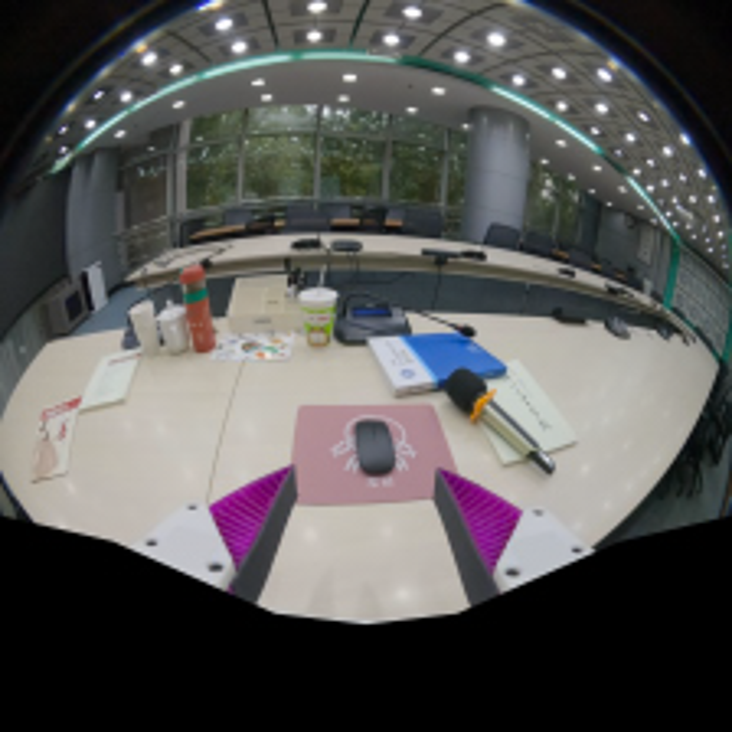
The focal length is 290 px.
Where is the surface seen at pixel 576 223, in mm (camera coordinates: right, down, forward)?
(6121, -4110, 5765)

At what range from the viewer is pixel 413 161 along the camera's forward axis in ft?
14.895

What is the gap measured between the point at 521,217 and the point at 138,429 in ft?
15.549

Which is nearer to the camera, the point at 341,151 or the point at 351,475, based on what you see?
the point at 351,475

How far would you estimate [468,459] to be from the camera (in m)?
0.440

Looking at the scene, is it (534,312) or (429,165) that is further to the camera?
(429,165)

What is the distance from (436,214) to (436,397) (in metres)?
3.117

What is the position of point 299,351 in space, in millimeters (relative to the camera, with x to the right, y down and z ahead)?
(-167, -34, 695)

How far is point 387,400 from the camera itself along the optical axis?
56.0 centimetres

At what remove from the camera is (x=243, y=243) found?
6.756 ft

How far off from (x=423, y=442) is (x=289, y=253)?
1.573 m

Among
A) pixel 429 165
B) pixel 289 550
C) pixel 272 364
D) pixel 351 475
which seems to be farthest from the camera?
pixel 429 165

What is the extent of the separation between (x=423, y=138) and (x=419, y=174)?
2.763 ft

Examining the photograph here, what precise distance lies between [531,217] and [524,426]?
720.9 cm

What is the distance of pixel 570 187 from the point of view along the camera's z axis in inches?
198.23

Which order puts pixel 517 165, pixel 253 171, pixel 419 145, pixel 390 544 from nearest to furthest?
pixel 390 544 → pixel 517 165 → pixel 253 171 → pixel 419 145

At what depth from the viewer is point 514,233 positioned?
308.2 centimetres

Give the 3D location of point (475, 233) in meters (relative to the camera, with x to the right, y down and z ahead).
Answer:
(1.649, -1.989, 3.785)

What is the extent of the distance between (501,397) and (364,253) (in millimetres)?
1433

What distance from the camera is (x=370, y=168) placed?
176.45 inches

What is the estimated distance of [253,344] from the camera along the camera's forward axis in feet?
2.322

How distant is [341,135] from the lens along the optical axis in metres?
3.946

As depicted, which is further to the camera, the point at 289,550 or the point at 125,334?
the point at 125,334
